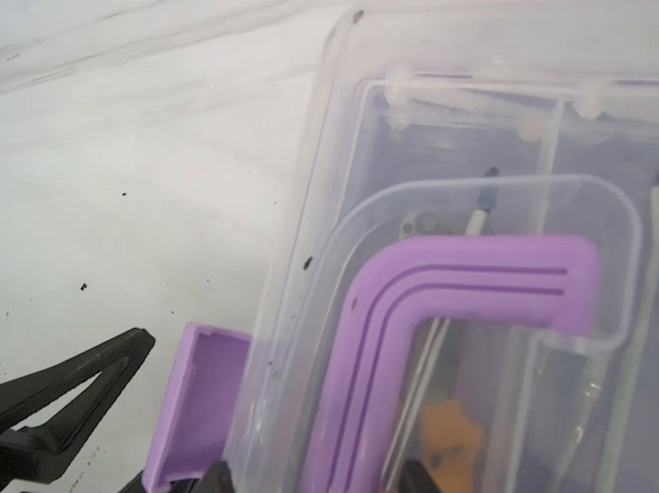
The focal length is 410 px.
(1) Turn this picture through a full turn: is the purple handle at x=441, y=282 then on the right or left of it?
Solution: Right
(2) In Hebrew reading order, which of the purple handle at x=441, y=282 or the purple latch at x=199, y=403 would be read first?
Solution: The purple handle
(3) Reading the image line by line, starting at the top like a page of text, which of the purple latch at x=199, y=403 or the purple handle at x=441, y=282 comes later?
Solution: The purple latch
(4) If the purple handle at x=441, y=282 and the purple latch at x=199, y=403 swapped places, would the purple handle at x=441, y=282 end up closer to the camera than it is now?
Solution: No
(5) Turning the camera which way, left or right, would fail to move the purple latch at x=199, y=403 toward the centre of the frame?
Solution: Right
